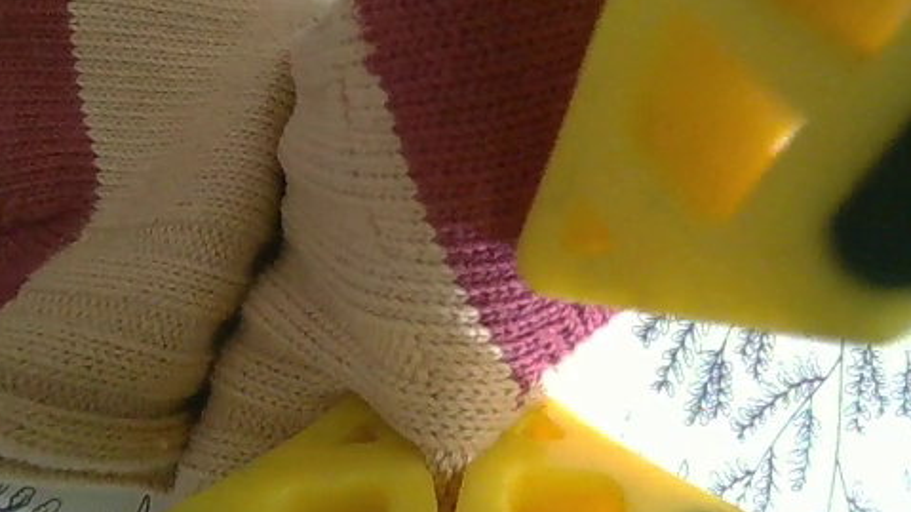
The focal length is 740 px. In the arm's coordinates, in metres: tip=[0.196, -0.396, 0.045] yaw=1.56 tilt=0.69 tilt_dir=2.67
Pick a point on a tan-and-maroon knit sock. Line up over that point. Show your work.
Tan-and-maroon knit sock: pixel (436, 73)
Spot straight below the gripper: (382, 404)
Gap right in the picture ≈ -0.012 m, ignoring height (the point only appears right of the landing spot because of the viewpoint)
Gap up in the picture ≈ 0.038 m
Picture right, in the arm's axes = (cos(yaw), sin(yaw)) = (cos(1.56), sin(1.56)) = (0.011, 1.000)
Picture up, in the arm's axes = (-sin(yaw), cos(yaw)) = (-1.000, 0.011)
Move = gap right · picture right + gap up · picture up = -0.012 · (0.011, 1.000) + 0.038 · (-1.000, 0.011) = (-0.038, -0.012) m
Goal = tip + move = (0.196, -0.396) + (-0.038, -0.012) = (0.158, -0.408) m
Length of the move = √((-0.038)² + (-0.012)²) = 0.040 m
Lined up already (within 0.02 m)? 0.040 ≥ 0.02, so no
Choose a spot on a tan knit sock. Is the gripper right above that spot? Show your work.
Tan knit sock: pixel (56, 96)
Spot straight below the gripper: (382, 404)
Gap right in the picture ≈ -0.048 m
Gap up in the picture ≈ 0.044 m
Picture right, in the arm's axes = (cos(yaw), sin(yaw)) = (cos(1.56), sin(1.56)) = (0.011, 1.000)
Picture up, in the arm's axes = (-sin(yaw), cos(yaw)) = (-1.000, 0.011)
Move = gap right · picture right + gap up · picture up = -0.048 · (0.011, 1.000) + 0.044 · (-1.000, 0.011) = (-0.045, -0.048) m
Goal = tip + move = (0.196, -0.396) + (-0.045, -0.048) = (0.151, -0.444) m
Length of the move = √((-0.045)² + (-0.048)²) = 0.066 m
Lined up (within 0.02 m)? 0.066 ≥ 0.02, so no
